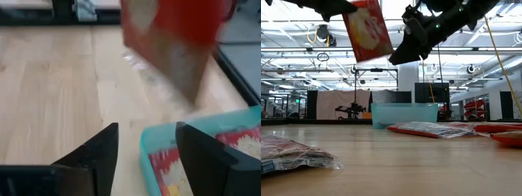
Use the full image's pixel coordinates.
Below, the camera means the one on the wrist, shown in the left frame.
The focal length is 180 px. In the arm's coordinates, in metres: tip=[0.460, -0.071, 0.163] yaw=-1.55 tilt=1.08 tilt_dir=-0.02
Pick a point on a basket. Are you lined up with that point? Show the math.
Basket: pixel (210, 122)
Spot straight below the gripper: (127, 193)
Error right in the image ≈ 0.124 m
Error up in the image ≈ 0.092 m
Image right, in the arm's axes = (cos(yaw), sin(yaw)) = (cos(-1.55), sin(-1.55)) = (0.021, -1.000)
Image up, in the arm's axes = (-sin(yaw), cos(yaw)) = (1.000, 0.021)
Move = error right · image right + error up · image up = 0.124 · (0.021, -1.000) + 0.092 · (1.000, 0.021) = (0.095, -0.122) m
Goal = tip + move = (0.460, -0.071) + (0.095, -0.122) = (0.555, -0.193) m
Length of the move = √(0.095² + (-0.122)²) = 0.155 m
Lined up (within 0.02 m)? 0.155 ≥ 0.02, so no
